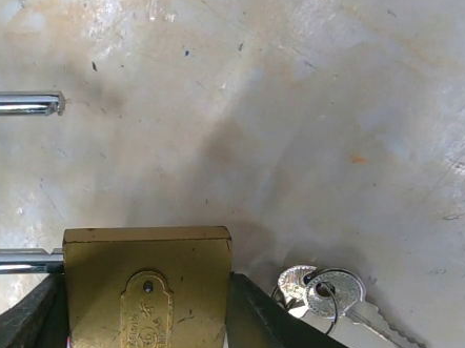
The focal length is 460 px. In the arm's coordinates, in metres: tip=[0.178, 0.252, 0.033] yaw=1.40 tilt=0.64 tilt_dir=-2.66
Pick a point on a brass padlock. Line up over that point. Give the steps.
Brass padlock: pixel (147, 326)
Where the gripper would land: (155, 281)
Offset right in the image ≈ 0.003 m
Offset up in the image ≈ -0.010 m
Image right, in the arm's axes = (cos(yaw), sin(yaw)) = (cos(1.40), sin(1.40)) = (0.170, 0.985)
Image up, in the arm's axes = (-sin(yaw), cos(yaw)) = (-0.985, 0.170)
Move = offset right × image right + offset up × image up = 0.003 × (0.170, 0.985) + (-0.010) × (-0.985, 0.170) = (0.010, 0.001) m
New position = tip + move = (0.178, 0.252) + (0.010, 0.001) = (0.188, 0.253) m
Distance to move = √(0.010² + 0.001²) = 0.010 m
Lined up already (within 0.02 m)? 0.010 < 0.02, so yes
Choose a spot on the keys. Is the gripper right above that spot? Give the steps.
Keys: pixel (331, 297)
Where the gripper would land: (155, 281)
Offset right in the image ≈ 0.053 m
Offset up in the image ≈ -0.004 m
Image right, in the arm's axes = (cos(yaw), sin(yaw)) = (cos(1.40), sin(1.40)) = (0.170, 0.985)
Image up, in the arm's axes = (-sin(yaw), cos(yaw)) = (-0.985, 0.170)
Move = offset right × image right + offset up × image up = 0.053 × (0.170, 0.985) + (-0.004) × (-0.985, 0.170) = (0.013, 0.052) m
New position = tip + move = (0.178, 0.252) + (0.013, 0.052) = (0.191, 0.304) m
Distance to move = √(0.013² + 0.052²) = 0.054 m
Lined up (within 0.02 m)? 0.054 ≥ 0.02, so no
